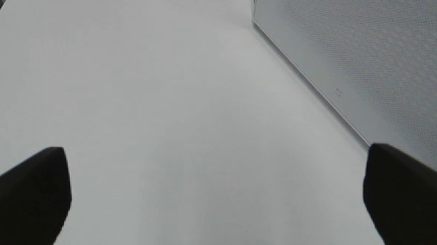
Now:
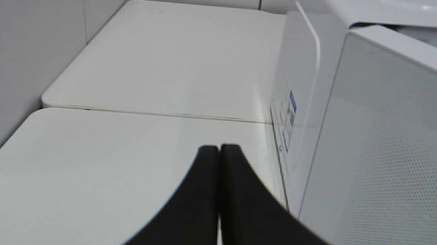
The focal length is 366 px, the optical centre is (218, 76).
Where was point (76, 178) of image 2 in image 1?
out of view
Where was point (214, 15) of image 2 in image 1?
out of view
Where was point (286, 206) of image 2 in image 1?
[253, 0]
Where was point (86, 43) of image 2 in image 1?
out of view
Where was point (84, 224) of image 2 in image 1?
[106, 11]
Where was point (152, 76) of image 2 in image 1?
out of view
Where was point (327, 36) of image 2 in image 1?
out of view
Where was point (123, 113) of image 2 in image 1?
out of view
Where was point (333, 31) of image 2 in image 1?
out of view
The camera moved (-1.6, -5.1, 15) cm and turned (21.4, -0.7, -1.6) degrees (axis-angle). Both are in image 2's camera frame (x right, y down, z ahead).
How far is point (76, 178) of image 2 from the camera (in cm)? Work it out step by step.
Match in image 1: out of view, so can't triangulate
Estimated depth ≈ 44.4 cm
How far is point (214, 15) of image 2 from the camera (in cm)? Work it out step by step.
Match in image 1: out of view, so can't triangulate
Estimated depth ≈ 96.4 cm
